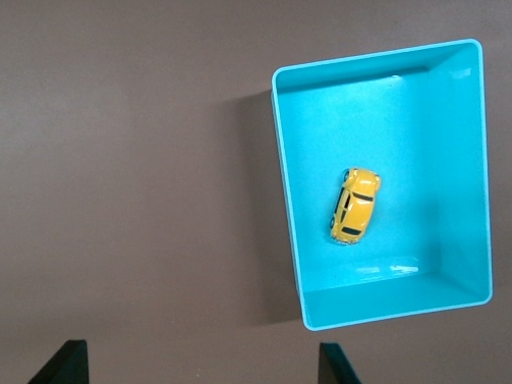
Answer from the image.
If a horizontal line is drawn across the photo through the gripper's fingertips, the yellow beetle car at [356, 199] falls above it.
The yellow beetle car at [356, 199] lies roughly 42 cm from the fingertips.
